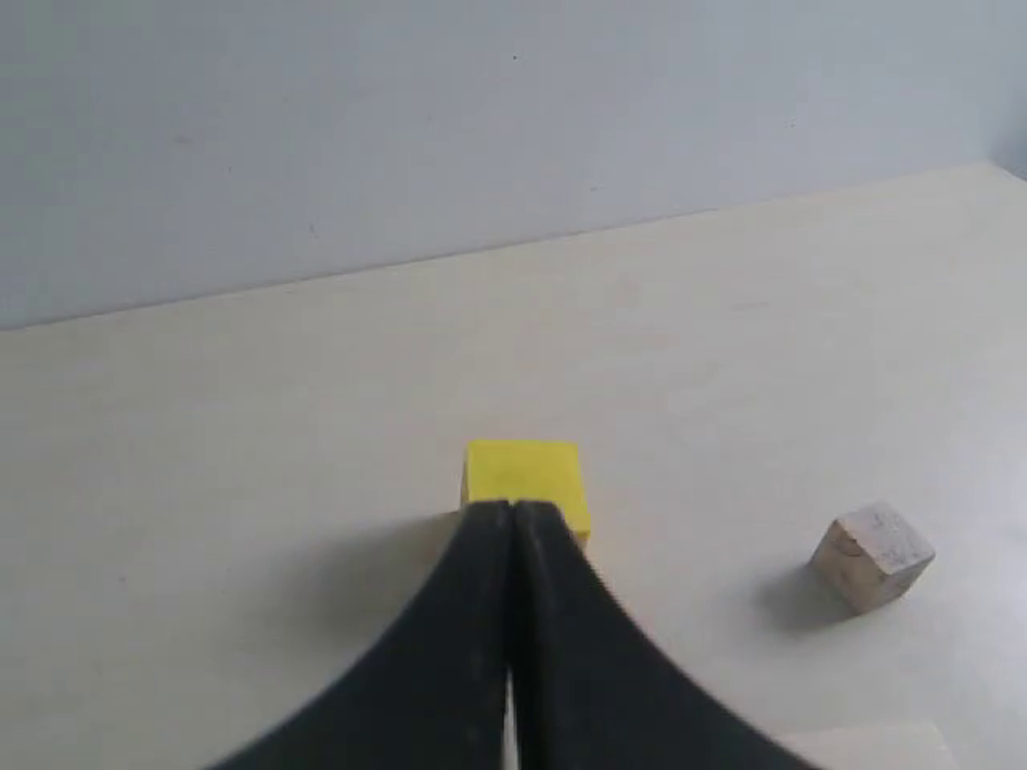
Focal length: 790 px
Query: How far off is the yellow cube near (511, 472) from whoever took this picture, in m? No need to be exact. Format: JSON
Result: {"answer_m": 0.41}
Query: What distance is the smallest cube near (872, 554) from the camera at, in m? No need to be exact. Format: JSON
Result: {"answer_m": 0.42}
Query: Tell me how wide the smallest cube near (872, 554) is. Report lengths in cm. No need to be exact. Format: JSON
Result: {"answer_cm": 5}
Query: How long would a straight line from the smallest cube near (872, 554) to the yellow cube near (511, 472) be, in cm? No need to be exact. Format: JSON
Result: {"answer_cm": 20}
